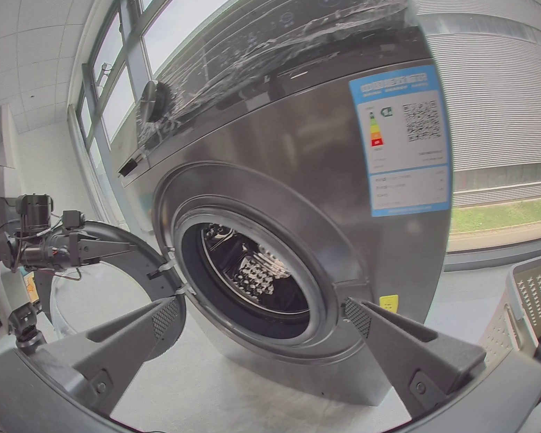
Say the depth of the surface at (161, 279). Approximately 369 mm.
What's the distance from my viewpoint to the surface at (333, 255)? I'd estimate 185 mm.
How far does the surface at (322, 271) lie from the point of view of this shot? It's roughly 206 mm from the lens.
Let me know the depth of the surface at (140, 88). About 961 mm.
please estimate depth for the surface at (189, 108) 167 mm or so.
Which is further off, the surface at (102, 230) or the surface at (338, 310)? My answer is the surface at (102, 230).
